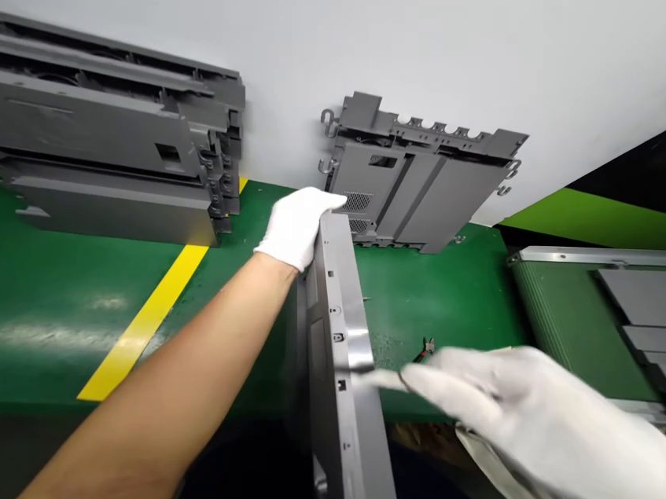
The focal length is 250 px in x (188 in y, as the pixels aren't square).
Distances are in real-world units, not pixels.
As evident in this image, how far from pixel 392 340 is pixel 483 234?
1.957 feet

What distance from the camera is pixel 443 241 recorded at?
712mm

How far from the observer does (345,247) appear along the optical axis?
258mm

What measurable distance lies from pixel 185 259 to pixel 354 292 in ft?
1.721

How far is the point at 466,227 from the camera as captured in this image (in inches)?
34.76

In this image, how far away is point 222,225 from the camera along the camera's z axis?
64.5 cm

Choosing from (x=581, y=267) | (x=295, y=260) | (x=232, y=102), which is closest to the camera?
(x=295, y=260)

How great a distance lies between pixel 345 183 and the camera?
489 millimetres

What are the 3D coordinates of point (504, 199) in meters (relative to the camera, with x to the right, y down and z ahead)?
(0.583, -0.227, 0.794)

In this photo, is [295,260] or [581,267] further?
[581,267]

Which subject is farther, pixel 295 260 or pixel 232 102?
pixel 232 102

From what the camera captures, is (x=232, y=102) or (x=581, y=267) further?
(x=581, y=267)

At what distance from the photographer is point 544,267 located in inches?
26.31

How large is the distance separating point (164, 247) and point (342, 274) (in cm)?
56.7

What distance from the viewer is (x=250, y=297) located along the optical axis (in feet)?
0.832

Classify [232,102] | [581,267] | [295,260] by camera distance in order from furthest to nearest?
1. [581,267]
2. [232,102]
3. [295,260]

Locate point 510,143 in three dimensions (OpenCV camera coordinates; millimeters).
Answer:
(377, -299, 491)

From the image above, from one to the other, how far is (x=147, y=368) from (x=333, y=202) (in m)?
0.256

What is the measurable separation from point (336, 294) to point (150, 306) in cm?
50.1

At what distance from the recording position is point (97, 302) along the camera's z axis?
55.5cm

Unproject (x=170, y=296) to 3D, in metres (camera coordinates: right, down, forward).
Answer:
(-0.339, 0.130, 0.562)

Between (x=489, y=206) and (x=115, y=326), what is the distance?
3.584 ft

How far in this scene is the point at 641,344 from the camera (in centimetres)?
52.1
